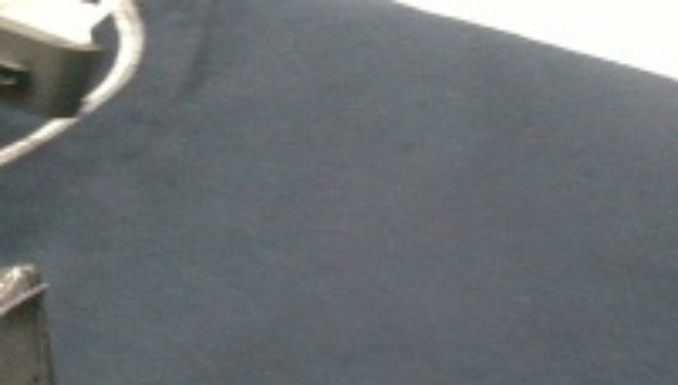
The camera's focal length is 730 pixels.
If you measured from the camera, would the point at 575,59 or the point at 72,200 be closer?
1: the point at 575,59
2: the point at 72,200
2: the point at 72,200
What's the z-distance of the point at 315,214 from the camera?
1: 14.6 inches
2: 9.1 inches
2: 9.1 inches
Measure the point at 426,265 to the point at 119,72, straight line.
1: 6.0 inches
2: 3.0 inches
1: 6.0 inches
How far into the scene is the point at 625,79, counting from the camera?
1: 35.6 inches
2: 6.0 inches
3: 19.7 inches
4: 10.9 inches
4: 10.9 inches
